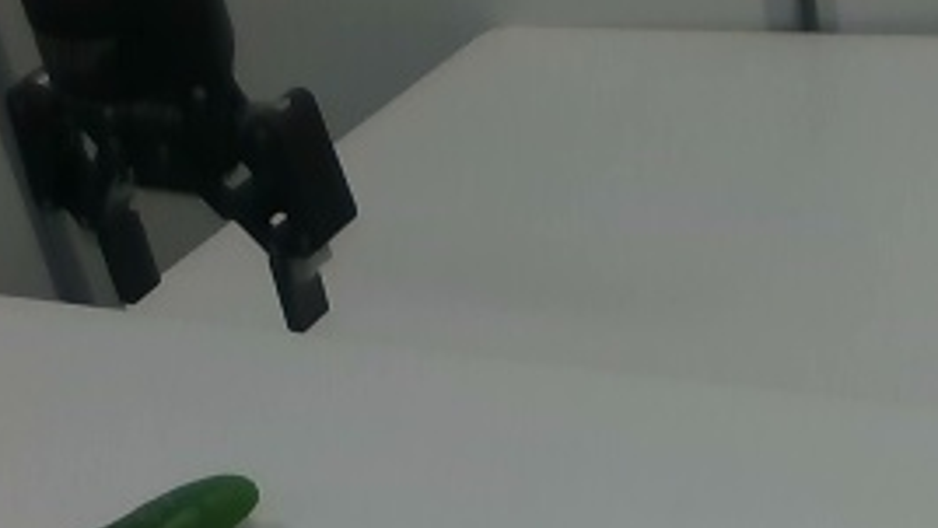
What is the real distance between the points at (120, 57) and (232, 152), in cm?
6.1
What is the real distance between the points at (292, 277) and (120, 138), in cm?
8.8
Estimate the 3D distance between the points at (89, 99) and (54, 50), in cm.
2.2
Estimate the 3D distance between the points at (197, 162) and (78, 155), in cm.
9.4
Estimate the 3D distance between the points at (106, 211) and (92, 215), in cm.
0.9
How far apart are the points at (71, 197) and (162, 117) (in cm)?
8.5
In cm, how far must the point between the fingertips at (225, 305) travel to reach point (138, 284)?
4.4
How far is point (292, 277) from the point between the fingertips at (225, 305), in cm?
5.6
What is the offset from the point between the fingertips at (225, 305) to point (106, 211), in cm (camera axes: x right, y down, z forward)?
-4.6, -3.8, -2.0
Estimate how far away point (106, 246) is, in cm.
91.3
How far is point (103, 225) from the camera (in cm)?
90.8
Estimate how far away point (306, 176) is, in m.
0.84
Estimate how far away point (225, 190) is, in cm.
85.0
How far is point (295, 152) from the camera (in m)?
0.83
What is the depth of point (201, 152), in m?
0.85
